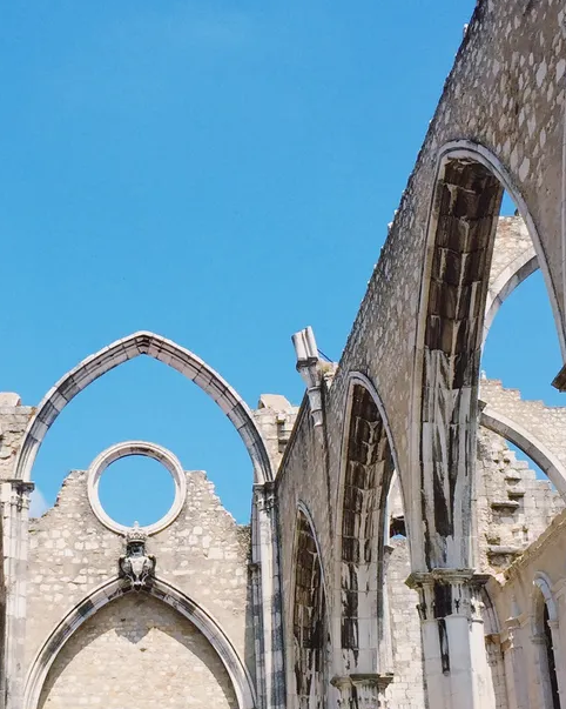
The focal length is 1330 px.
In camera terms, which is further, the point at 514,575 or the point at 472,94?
the point at 514,575

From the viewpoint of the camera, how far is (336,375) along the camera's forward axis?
51.0 feet

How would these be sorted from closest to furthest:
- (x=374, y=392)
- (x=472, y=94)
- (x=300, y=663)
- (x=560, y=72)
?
(x=560, y=72) → (x=472, y=94) → (x=374, y=392) → (x=300, y=663)

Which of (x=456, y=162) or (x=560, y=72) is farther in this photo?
(x=456, y=162)

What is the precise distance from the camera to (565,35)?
27.2 ft

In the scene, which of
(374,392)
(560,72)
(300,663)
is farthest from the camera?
(300,663)

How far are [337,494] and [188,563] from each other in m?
6.99

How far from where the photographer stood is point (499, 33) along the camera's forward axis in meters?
9.70

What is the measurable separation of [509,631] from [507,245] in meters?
6.65

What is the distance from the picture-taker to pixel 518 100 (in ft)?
30.4

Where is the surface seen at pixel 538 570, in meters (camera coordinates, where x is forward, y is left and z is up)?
(19.23, -3.58, -3.06)

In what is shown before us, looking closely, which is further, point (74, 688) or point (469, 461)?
point (74, 688)

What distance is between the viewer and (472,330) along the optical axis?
11.5 m

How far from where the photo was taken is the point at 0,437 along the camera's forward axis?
19787mm

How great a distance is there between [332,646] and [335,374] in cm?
312

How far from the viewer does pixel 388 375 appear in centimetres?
1270

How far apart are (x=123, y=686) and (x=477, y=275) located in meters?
11.9

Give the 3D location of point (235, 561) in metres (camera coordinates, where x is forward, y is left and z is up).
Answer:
(21.45, 0.78, -3.34)

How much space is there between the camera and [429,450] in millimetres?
11704

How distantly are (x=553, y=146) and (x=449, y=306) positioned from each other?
3.06m

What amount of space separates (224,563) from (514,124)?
43.6 feet

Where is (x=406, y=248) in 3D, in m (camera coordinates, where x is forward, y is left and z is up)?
(12.19, -1.11, 0.95)

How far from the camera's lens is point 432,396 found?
11.6 metres
